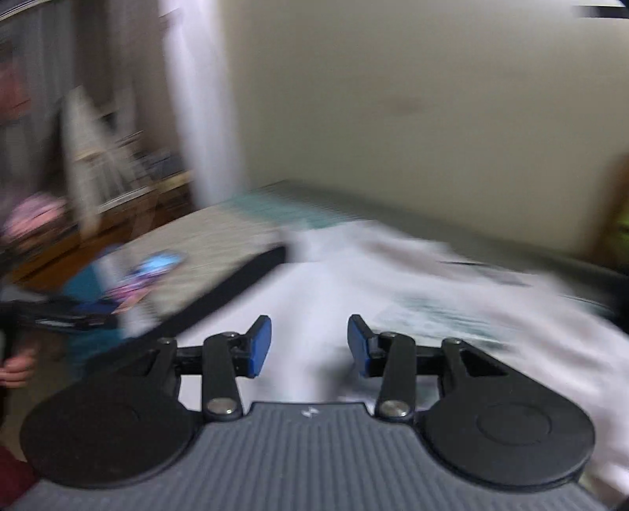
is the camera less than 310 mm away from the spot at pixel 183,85 nope
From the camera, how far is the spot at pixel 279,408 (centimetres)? 5.7 cm
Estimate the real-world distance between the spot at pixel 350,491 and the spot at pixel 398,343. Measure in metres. 0.060 m
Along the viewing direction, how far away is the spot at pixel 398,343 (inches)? 3.5 in
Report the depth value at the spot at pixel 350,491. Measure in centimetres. 3.5 cm
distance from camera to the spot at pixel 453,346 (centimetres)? 8.3 cm
